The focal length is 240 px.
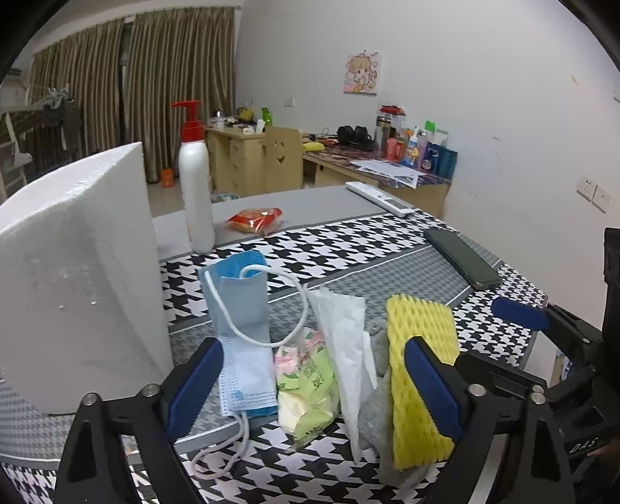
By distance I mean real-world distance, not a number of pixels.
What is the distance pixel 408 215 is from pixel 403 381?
0.436 m

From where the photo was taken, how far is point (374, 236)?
15.22 inches

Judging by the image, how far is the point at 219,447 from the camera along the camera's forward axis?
0.116 meters

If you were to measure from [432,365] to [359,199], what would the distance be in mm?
486

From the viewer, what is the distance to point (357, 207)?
0.486m

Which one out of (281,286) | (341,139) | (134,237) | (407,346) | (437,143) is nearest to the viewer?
(407,346)

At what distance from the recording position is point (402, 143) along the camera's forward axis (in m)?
1.077

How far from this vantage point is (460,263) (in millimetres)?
322

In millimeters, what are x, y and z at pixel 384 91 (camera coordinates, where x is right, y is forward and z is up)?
(427, 1156, 947)

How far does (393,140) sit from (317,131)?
857 mm

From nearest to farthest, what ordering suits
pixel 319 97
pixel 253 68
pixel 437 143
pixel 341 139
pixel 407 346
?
pixel 407 346 < pixel 437 143 < pixel 341 139 < pixel 319 97 < pixel 253 68

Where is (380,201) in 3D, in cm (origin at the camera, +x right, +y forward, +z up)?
(14.8, 49.1, 10.7)

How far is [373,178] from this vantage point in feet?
2.393

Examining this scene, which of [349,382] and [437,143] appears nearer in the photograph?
[349,382]

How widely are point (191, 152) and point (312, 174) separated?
0.875 metres

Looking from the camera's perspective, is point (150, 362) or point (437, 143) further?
point (437, 143)

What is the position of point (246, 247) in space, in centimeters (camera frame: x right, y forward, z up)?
(-8.7, 32.7, 0.7)

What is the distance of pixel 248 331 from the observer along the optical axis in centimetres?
19.4

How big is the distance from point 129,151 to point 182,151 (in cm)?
11.5

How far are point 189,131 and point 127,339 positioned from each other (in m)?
0.237

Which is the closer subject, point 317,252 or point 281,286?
point 281,286

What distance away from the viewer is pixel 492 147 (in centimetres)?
78.4

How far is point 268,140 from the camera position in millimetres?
1183
